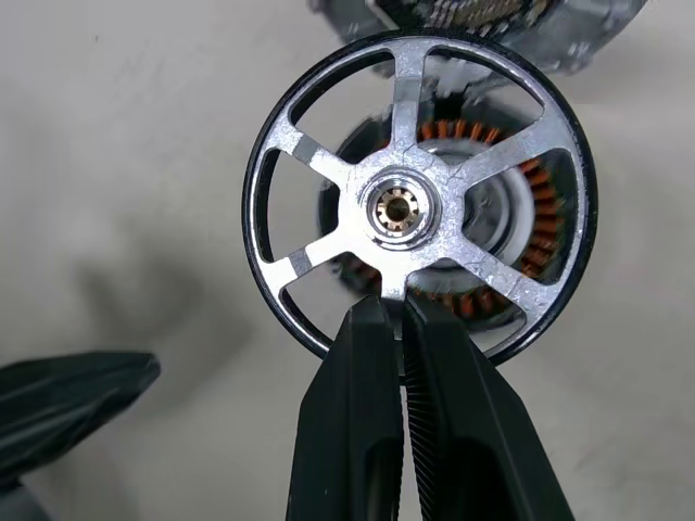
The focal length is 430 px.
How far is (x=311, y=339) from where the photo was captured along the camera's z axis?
100 millimetres

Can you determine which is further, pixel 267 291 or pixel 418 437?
pixel 267 291

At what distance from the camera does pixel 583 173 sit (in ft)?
0.289

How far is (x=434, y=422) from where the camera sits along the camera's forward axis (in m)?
0.064

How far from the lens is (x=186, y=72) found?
227 mm

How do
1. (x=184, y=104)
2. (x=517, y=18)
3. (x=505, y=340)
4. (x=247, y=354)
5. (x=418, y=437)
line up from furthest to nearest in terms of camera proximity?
(x=184, y=104)
(x=247, y=354)
(x=517, y=18)
(x=505, y=340)
(x=418, y=437)

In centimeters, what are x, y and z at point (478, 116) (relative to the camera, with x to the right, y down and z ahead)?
(4.7, -5.1, 15.2)

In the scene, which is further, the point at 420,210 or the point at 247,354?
the point at 247,354

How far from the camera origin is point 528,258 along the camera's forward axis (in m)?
0.142

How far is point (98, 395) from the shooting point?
0.136 m

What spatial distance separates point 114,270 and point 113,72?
0.118 metres

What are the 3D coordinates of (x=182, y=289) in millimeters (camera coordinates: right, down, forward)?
(-71, 12, 190)

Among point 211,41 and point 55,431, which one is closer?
point 55,431

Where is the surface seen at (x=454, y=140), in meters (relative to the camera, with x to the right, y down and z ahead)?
(0.039, -0.043, 0.152)

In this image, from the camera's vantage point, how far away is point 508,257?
0.467 feet

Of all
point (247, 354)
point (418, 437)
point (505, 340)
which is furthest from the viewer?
point (247, 354)

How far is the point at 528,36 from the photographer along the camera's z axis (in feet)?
0.414

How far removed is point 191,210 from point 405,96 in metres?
0.136

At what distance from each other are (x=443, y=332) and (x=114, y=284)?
17.4 centimetres

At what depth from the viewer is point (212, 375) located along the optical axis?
0.175 meters

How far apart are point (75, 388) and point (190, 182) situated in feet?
0.345

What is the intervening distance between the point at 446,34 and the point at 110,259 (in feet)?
0.587

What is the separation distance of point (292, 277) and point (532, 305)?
5.3 cm
